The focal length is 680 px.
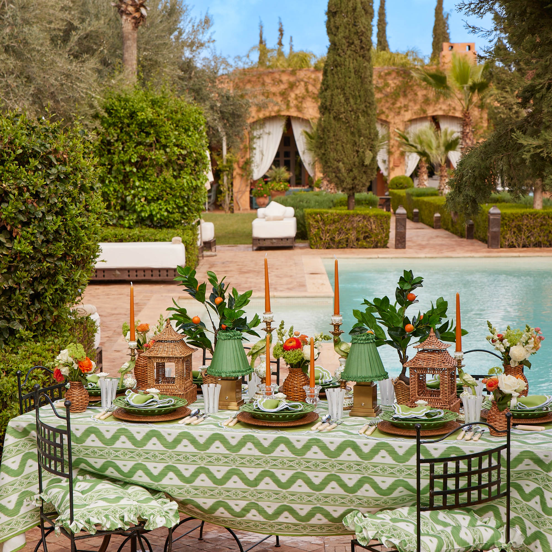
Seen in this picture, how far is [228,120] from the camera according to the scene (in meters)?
23.2

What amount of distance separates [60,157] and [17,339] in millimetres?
1135

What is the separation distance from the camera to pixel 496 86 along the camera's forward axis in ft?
55.5

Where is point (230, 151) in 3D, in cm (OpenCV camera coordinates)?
(-167, -455, 2508)

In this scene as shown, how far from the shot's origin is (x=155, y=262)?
35.5 feet

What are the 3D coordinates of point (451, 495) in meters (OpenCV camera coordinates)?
(0.66, 0.83, 2.57)

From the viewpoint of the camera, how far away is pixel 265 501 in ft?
8.52

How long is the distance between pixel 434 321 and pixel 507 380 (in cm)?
38

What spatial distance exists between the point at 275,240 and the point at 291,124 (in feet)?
49.1

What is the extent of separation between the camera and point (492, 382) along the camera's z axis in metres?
2.55

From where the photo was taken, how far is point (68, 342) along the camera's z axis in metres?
4.35

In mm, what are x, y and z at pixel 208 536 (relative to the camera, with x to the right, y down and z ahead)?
(-321, 1233, 3234)

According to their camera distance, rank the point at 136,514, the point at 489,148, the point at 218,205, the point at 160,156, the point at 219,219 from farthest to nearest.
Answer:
1. the point at 218,205
2. the point at 219,219
3. the point at 160,156
4. the point at 489,148
5. the point at 136,514

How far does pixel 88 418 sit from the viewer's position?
281 centimetres

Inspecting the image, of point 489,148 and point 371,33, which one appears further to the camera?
point 371,33

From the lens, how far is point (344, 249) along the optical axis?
1483 centimetres

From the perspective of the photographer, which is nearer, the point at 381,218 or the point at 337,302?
the point at 337,302

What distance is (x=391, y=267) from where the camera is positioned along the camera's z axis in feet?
41.8

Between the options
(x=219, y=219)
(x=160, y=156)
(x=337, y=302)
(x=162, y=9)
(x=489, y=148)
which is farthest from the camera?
(x=219, y=219)

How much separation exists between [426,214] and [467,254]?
7.38m

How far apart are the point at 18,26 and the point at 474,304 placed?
8354mm

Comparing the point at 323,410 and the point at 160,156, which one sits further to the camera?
the point at 160,156

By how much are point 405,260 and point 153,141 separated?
5378 millimetres
